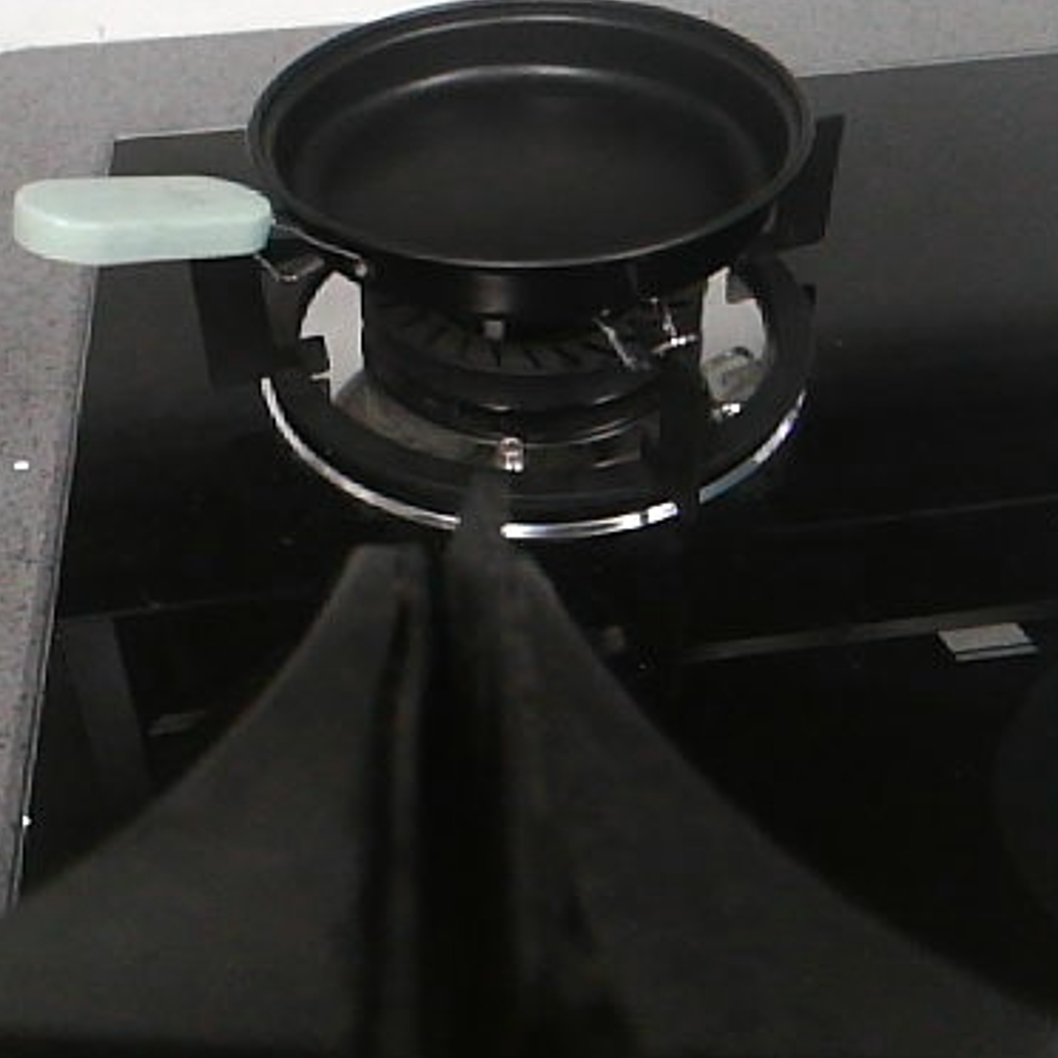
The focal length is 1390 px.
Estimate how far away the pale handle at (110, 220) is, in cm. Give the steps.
Actual span ≈ 6.1 cm
Edges: (15, 220), (271, 220)
Apparent span = 271 − 15 = 256 px
Depth = focal length × actual span ÷ apparent span = 1390 × 6.1 ÷ 256 = 33.1 cm
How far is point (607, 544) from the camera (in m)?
0.39
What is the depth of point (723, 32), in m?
0.44
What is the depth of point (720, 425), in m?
0.41
